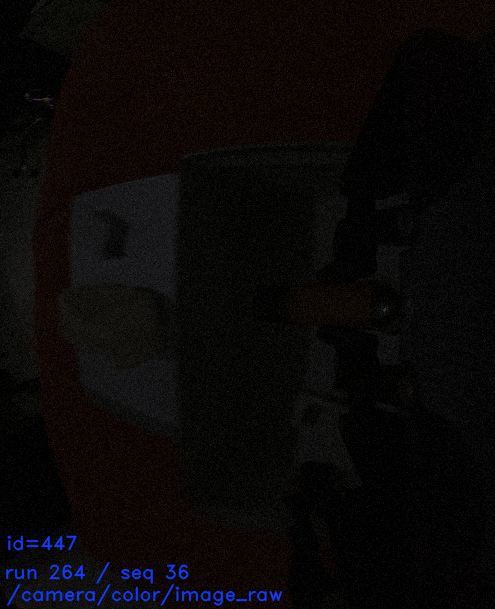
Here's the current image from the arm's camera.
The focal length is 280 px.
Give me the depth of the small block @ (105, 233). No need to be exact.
about 352 mm

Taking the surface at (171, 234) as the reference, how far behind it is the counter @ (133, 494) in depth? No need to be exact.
about 128 mm

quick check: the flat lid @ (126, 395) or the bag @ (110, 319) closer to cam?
the bag

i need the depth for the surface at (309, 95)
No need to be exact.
about 292 mm

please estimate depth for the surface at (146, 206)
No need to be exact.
about 357 mm

